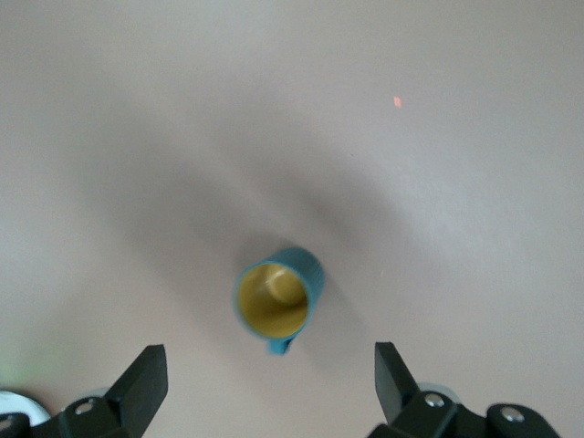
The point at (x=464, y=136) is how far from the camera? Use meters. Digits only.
0.377
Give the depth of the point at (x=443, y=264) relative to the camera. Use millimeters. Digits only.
393
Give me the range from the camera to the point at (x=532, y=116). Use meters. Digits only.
0.359
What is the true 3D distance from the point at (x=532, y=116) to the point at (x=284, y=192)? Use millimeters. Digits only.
277
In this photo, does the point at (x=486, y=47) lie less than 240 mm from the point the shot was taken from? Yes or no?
No.
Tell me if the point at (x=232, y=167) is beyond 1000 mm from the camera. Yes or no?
No.
